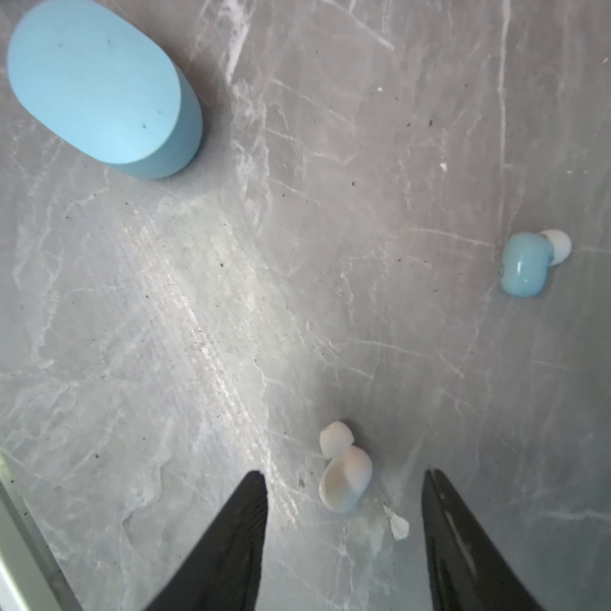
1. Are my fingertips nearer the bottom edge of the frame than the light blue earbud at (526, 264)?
yes
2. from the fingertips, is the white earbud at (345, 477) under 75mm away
yes
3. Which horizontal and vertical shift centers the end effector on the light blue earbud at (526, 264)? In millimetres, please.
63mm to the right / 40mm up
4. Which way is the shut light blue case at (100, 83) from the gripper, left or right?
left
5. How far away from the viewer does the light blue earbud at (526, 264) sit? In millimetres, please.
around 119mm
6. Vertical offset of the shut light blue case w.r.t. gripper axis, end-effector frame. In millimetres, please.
90mm up
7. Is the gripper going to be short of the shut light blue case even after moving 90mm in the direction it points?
no
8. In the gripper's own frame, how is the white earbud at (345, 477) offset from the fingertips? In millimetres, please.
2mm to the right / 25mm down / 21mm forward
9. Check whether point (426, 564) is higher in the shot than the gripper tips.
no
